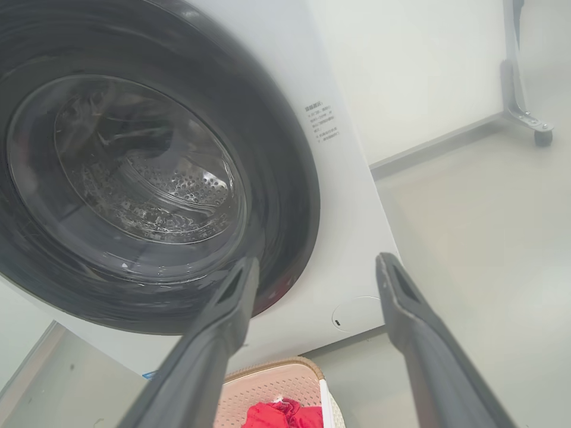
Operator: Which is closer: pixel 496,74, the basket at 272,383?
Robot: basket at 272,383
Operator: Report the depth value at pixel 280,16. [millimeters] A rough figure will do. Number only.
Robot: 294
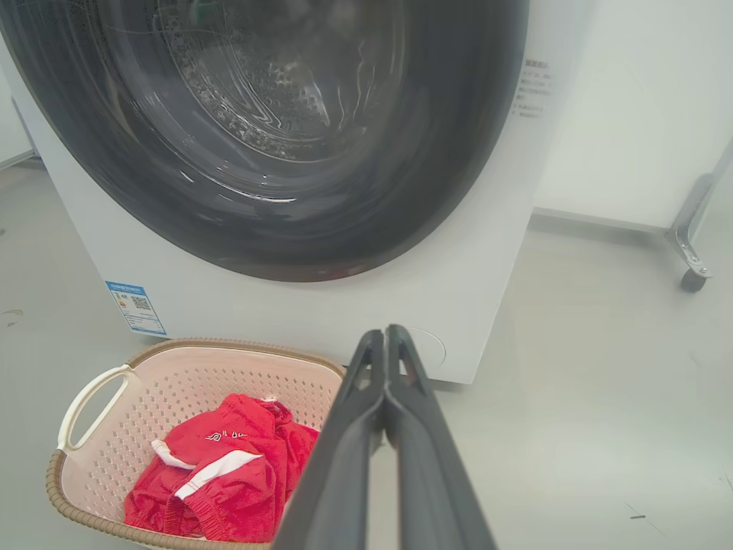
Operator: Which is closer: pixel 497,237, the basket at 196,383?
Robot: pixel 497,237
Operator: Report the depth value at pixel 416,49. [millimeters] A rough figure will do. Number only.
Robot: 304
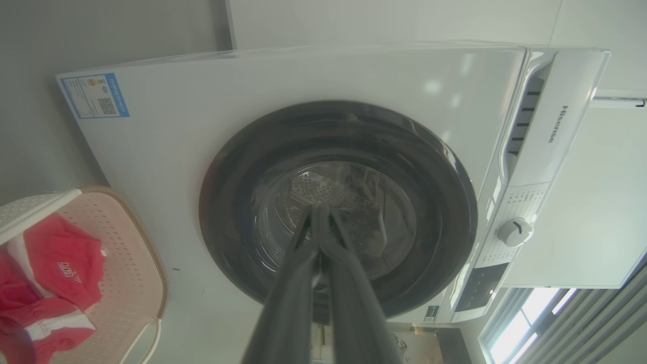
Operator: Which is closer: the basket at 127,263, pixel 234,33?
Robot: basket at 127,263
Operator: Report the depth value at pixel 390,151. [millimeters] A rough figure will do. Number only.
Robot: 357
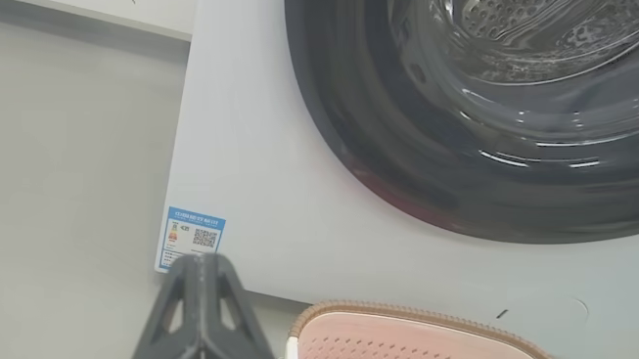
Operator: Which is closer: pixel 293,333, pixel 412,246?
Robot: pixel 293,333
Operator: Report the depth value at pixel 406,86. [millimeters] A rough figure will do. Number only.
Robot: 429
